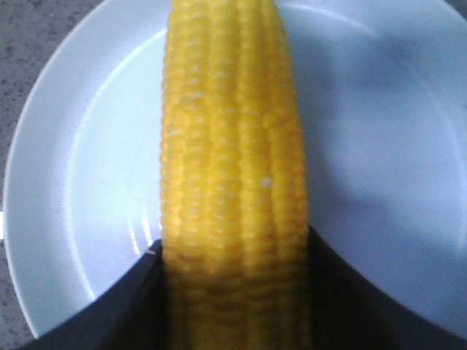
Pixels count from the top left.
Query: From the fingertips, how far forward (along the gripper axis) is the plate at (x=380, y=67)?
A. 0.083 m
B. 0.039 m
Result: B
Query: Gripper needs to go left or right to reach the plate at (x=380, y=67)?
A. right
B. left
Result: A
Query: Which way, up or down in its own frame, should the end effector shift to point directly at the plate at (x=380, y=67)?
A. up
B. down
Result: A
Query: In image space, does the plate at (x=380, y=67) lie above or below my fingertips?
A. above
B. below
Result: A
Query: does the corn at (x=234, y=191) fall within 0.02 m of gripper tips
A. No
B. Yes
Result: A
